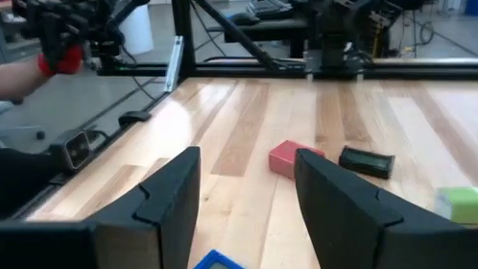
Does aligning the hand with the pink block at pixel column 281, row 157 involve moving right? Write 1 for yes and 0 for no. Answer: 1
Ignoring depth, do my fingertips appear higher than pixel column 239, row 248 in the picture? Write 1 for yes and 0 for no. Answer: 1
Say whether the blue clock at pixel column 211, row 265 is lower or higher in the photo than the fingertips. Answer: lower
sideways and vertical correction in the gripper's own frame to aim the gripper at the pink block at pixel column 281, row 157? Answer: right 6.9 cm and down 14.3 cm
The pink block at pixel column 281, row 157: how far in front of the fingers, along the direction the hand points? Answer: approx. 25.5 cm
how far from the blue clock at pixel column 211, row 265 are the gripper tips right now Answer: approx. 19.9 cm
